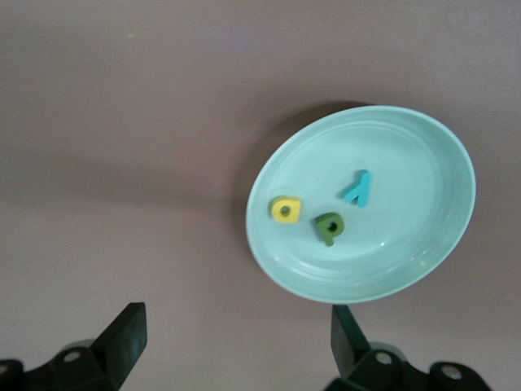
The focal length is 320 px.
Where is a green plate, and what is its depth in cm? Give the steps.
Position in the image: (408, 155)
Endpoints: (254, 257), (466, 151)
Span in the image = sqrt((466 - 254)^2 + (257 - 151)^2) = 237 px
Physical span: about 19.6 cm
Depth = focal length * physical span / span in the image = 320 * 19.6 / 237 = 26.5 cm
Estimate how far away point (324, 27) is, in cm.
22.7
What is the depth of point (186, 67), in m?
0.237
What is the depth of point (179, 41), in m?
0.228
